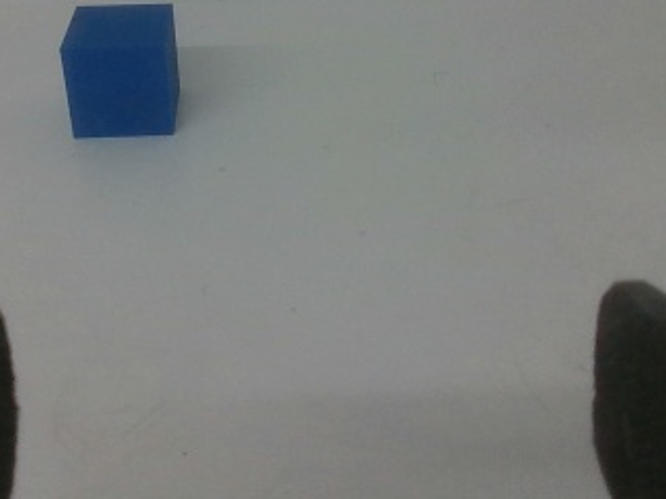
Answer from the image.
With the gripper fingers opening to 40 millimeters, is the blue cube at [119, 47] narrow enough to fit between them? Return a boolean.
false
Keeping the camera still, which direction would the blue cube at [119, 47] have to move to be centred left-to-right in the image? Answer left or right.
right
